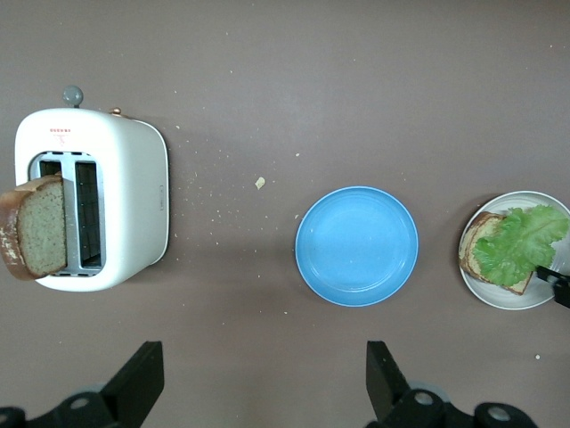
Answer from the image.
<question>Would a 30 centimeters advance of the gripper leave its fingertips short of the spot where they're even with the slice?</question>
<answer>no</answer>
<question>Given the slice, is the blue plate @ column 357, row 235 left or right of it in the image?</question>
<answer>right</answer>
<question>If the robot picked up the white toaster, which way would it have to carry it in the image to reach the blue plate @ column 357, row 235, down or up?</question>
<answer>down</answer>
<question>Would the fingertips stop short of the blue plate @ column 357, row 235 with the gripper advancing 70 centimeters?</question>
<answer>no</answer>
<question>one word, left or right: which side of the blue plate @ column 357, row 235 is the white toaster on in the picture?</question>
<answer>left</answer>
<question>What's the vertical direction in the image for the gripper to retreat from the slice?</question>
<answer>down</answer>
